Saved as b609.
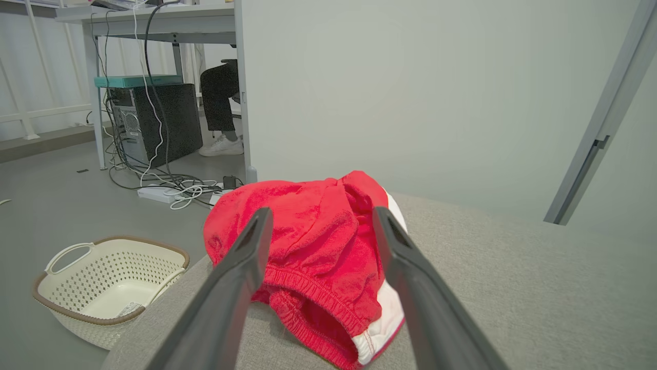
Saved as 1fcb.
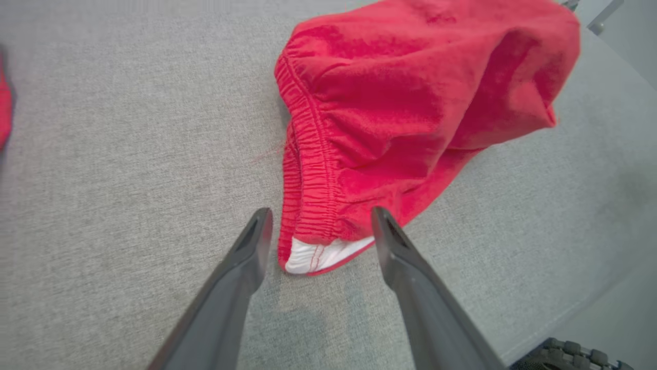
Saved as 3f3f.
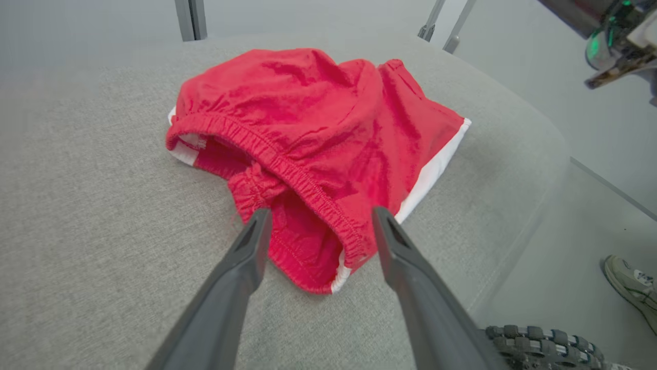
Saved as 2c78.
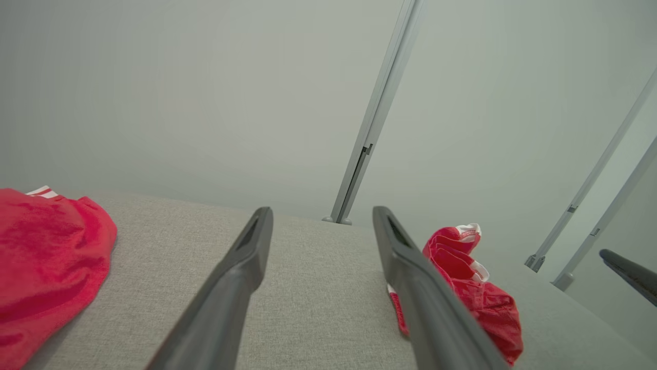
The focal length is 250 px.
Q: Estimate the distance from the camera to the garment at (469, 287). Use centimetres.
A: 26.4 cm
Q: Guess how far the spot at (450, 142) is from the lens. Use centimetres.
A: 81.9 cm
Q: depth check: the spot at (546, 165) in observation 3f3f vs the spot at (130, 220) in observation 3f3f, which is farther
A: The spot at (546, 165) in observation 3f3f
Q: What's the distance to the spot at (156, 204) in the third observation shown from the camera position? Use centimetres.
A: 17.7 cm
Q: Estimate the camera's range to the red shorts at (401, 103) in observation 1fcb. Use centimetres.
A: 12.9 cm
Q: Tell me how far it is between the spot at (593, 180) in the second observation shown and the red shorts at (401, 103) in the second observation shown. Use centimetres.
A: 25.6 cm
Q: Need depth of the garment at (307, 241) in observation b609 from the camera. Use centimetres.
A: 23.0 cm
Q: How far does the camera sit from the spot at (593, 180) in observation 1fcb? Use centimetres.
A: 23.9 cm
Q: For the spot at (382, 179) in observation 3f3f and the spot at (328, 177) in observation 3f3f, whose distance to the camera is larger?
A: The spot at (382, 179) in observation 3f3f
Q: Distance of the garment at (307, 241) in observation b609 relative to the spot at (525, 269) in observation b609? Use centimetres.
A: 27.9 cm
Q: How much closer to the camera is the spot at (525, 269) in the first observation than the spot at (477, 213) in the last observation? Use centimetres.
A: 65.9 cm
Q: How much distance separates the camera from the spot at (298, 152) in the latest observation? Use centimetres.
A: 71.1 cm
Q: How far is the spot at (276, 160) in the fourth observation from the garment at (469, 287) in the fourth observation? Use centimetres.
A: 56.5 cm
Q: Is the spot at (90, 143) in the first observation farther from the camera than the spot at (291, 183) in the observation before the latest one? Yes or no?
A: Yes
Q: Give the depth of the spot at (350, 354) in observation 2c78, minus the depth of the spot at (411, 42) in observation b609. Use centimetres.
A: -40.1 cm
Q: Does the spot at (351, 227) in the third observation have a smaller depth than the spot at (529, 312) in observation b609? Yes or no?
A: Yes
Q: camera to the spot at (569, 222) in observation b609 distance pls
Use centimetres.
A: 67.9 cm
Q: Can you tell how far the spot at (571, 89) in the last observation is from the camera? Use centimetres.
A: 82.3 cm
